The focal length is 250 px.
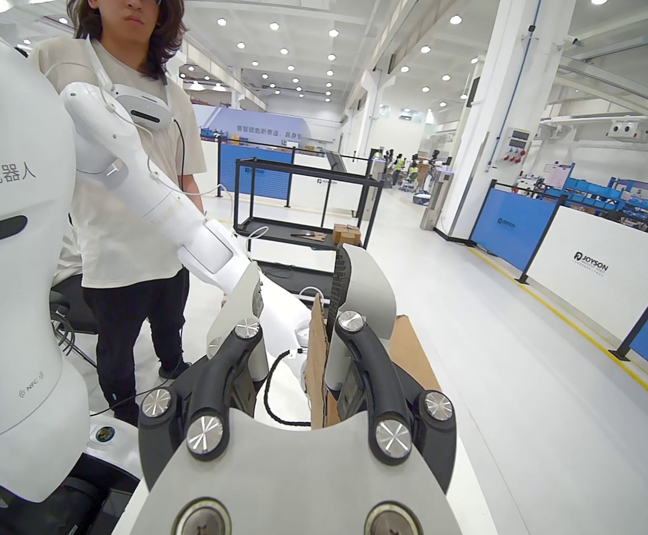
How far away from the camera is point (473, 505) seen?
1.427ft

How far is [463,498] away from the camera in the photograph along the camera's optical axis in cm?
44.4

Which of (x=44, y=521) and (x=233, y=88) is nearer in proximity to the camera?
(x=44, y=521)

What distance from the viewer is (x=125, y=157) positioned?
381 millimetres

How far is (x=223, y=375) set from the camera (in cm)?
7.2

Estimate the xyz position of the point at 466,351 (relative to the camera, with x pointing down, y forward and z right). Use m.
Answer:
(0.615, 1.880, 1.004)

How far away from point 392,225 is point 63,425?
15.447 feet

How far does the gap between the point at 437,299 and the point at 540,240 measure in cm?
180.3

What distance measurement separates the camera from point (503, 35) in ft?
10.528

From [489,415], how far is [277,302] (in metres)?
1.585

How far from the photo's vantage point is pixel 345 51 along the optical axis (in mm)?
5248

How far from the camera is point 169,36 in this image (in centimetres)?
54.6

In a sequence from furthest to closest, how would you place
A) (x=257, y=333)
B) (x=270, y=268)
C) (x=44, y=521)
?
1. (x=270, y=268)
2. (x=44, y=521)
3. (x=257, y=333)

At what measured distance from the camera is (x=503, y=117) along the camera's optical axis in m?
3.496

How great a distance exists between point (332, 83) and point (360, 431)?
6.909 m

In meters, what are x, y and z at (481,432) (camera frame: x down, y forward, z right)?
(0.849, 1.317, 0.796)

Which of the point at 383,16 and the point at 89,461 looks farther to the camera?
the point at 383,16
